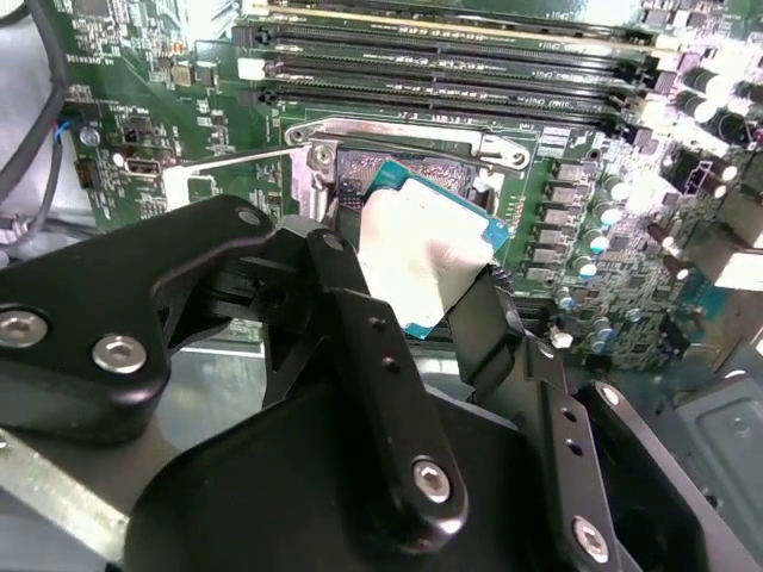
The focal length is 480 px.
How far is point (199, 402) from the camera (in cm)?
23.1
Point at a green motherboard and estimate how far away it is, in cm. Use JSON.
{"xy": [597, 88], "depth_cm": 18.0}
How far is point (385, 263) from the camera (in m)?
0.15
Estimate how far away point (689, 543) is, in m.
0.08
